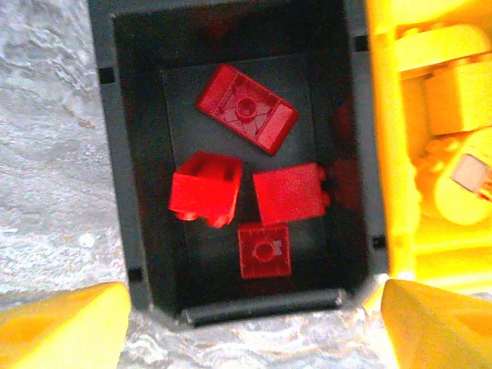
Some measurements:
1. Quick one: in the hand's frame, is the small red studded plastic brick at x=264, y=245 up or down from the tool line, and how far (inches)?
down 1.9 in
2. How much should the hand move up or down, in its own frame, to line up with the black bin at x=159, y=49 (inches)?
up 2.7 in
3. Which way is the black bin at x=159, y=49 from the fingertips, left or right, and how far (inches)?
left 2.1 in
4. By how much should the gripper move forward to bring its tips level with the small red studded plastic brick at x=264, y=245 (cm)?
9.3 cm
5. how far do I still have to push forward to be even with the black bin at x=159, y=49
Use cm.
11.3 cm
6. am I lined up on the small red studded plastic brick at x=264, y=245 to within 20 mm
no
